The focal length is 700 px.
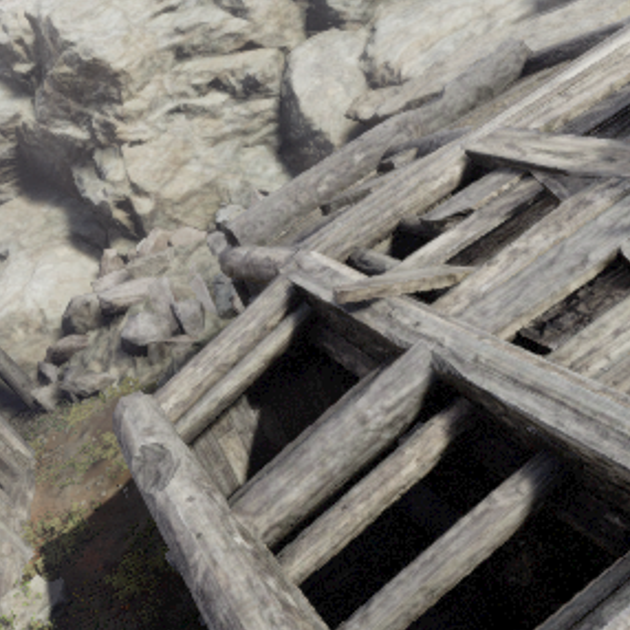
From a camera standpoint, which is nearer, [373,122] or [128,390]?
[128,390]

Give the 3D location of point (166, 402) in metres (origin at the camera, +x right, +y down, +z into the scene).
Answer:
(-1.46, 0.86, 6.68)

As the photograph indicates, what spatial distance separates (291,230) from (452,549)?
563 centimetres

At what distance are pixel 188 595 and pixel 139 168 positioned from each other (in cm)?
1026

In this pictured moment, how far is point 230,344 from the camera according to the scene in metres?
6.78

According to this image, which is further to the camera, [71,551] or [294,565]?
[71,551]

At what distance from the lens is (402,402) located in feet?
16.4

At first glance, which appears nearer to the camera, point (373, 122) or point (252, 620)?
point (252, 620)

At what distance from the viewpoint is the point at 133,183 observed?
15816 mm

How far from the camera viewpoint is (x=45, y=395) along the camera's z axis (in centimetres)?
1378

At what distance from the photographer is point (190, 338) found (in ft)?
42.7

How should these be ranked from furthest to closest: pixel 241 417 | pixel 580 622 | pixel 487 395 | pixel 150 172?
pixel 150 172, pixel 241 417, pixel 487 395, pixel 580 622

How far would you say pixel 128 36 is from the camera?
1585 cm

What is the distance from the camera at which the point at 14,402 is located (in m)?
14.7

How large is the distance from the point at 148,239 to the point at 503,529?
1253cm

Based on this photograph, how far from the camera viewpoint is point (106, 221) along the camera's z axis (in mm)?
17026

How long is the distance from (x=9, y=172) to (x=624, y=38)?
1570 cm

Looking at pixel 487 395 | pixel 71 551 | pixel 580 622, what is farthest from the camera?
pixel 71 551

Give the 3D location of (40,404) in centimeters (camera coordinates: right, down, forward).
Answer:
(-570, 185, 1375)

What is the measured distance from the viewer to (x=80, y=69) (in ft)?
52.1

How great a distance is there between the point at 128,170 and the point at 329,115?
4500 mm

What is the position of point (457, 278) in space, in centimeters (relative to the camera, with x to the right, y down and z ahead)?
(104, -24, 585)

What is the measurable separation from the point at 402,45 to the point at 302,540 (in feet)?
42.2
